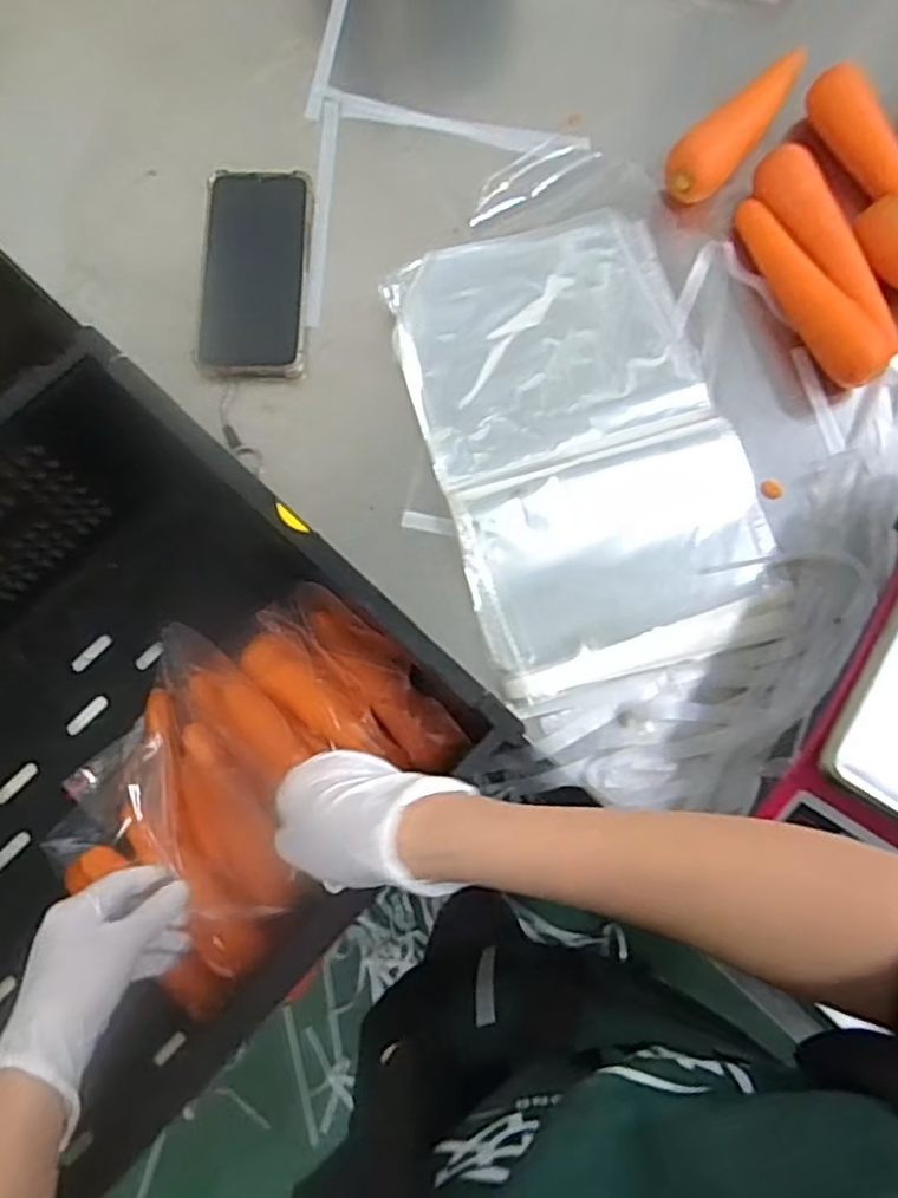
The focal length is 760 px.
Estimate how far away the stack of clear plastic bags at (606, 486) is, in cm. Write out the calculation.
Edge pixels: (522, 234), (656, 668)
True size across the view ~ 32.1 cm
Size in pixels = sqrt((656 - 522)**2 + (668 - 234)**2) = 454 px
Depth = focal length * true size / size in pixels = 760 * 32.1 / 454 = 53.7 cm
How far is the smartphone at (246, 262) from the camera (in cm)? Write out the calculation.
Edge pixels: (261, 172), (246, 378)
True size across the view ~ 15.2 cm
Size in pixels = sqrt((261 - 246)**2 + (378 - 172)**2) = 207 px
Depth = focal length * true size / size in pixels = 760 * 15.2 / 207 = 55.8 cm
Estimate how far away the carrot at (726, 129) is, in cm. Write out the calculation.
Edge pixels: (805, 59), (667, 198)
True size across the view ~ 15.5 cm
Size in pixels = sqrt((805 - 667)**2 + (198 - 59)**2) = 196 px
Depth = focal length * true size / size in pixels = 760 * 15.5 / 196 = 60.1 cm
